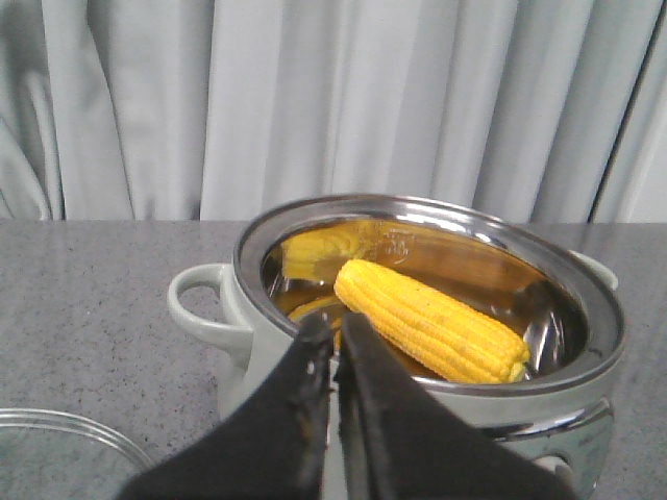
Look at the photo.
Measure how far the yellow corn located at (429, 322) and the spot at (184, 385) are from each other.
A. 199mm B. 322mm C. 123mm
A
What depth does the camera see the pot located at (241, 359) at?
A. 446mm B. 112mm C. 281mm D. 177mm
C
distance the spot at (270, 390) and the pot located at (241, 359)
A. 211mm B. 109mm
A
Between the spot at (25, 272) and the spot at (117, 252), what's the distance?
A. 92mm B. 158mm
A
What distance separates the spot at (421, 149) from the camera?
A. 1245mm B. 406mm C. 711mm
C
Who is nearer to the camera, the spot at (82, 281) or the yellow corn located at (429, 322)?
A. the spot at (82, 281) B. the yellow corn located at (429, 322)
B
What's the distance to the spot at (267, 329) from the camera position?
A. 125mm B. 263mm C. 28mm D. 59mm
B
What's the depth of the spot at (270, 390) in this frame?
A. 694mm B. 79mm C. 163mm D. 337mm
B
